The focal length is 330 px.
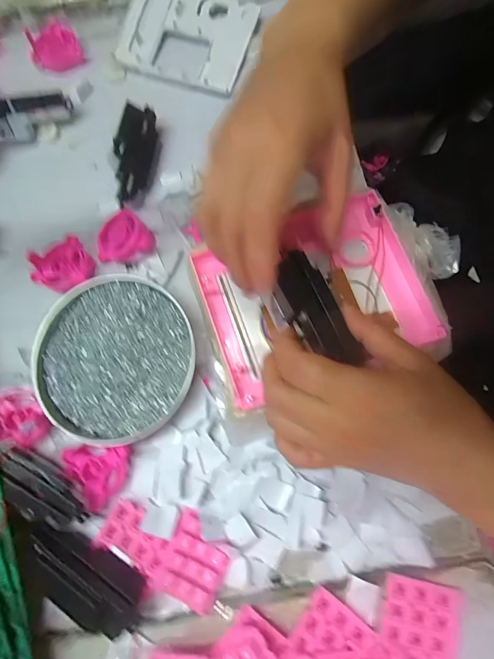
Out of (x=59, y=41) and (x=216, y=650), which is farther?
(x=59, y=41)

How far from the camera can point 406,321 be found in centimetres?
26.5

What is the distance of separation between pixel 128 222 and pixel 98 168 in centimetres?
8.5

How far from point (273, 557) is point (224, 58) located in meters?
0.480

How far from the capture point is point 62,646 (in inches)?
9.73

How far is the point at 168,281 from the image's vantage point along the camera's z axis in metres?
0.315

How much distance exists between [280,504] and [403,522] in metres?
0.096

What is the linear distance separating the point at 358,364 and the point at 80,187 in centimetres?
32.6

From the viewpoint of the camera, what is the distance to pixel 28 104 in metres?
0.334

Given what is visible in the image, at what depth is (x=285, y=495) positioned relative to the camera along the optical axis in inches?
10.39

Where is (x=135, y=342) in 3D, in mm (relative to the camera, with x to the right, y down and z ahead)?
(-98, 12, 293)

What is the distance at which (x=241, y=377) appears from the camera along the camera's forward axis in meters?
0.261

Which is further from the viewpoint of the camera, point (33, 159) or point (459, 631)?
point (33, 159)

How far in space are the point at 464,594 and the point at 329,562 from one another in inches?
3.55

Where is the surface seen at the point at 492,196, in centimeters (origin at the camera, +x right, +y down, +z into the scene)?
(25.9, -14.0, 35.5)

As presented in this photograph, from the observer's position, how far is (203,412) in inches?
11.14

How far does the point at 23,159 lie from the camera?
348mm

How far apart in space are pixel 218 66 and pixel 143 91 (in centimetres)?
8.5

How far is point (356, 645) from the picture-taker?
22.7 cm

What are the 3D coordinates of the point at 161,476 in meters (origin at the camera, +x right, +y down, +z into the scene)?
(-0.070, 0.122, 0.274)

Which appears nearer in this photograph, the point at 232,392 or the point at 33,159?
the point at 232,392
